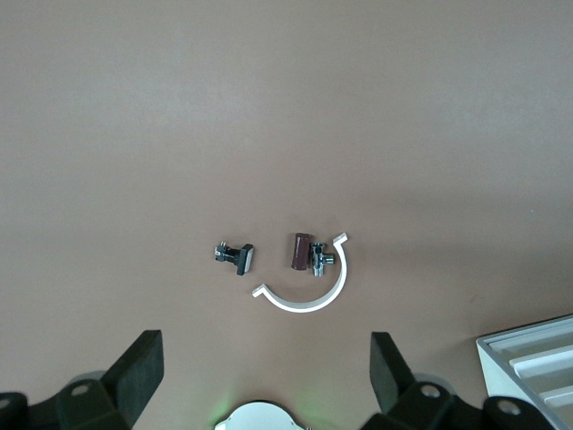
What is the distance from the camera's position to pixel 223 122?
0.595m

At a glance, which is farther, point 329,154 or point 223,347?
point 223,347

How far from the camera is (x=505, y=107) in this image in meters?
0.572

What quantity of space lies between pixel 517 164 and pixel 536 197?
6.9 cm

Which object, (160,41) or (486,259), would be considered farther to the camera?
(486,259)

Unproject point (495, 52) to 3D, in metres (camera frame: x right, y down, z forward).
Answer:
(0.332, -0.259, 0.556)

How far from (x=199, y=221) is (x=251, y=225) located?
93mm

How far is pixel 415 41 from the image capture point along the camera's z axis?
0.558 m

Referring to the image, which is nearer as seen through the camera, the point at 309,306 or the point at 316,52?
the point at 316,52

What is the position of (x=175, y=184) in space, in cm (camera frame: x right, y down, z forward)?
(-19.6, -5.4, 62.1)

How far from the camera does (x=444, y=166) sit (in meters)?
0.596

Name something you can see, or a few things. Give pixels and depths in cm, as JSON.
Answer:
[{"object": "curved white clip", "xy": [302, 307], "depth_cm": 64.5}]

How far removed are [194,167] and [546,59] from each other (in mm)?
598

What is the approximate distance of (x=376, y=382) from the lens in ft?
0.445

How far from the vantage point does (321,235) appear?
0.629m

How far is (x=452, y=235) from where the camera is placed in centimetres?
61.9

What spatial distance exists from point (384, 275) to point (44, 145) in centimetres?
64.6

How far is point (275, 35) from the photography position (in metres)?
0.564
